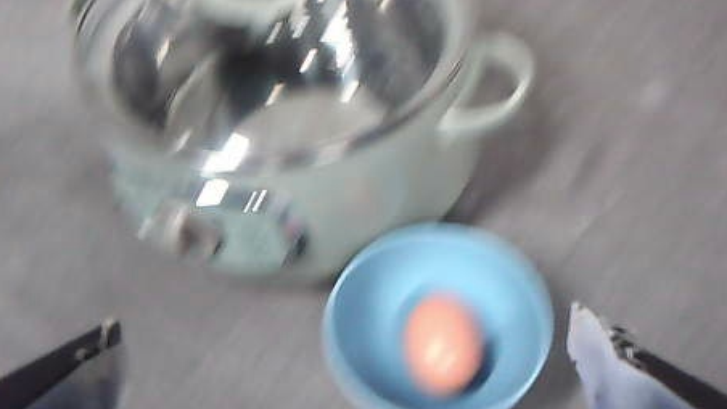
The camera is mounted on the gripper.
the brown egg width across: 4.4 cm
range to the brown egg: 39.8 cm
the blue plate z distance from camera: 42.1 cm
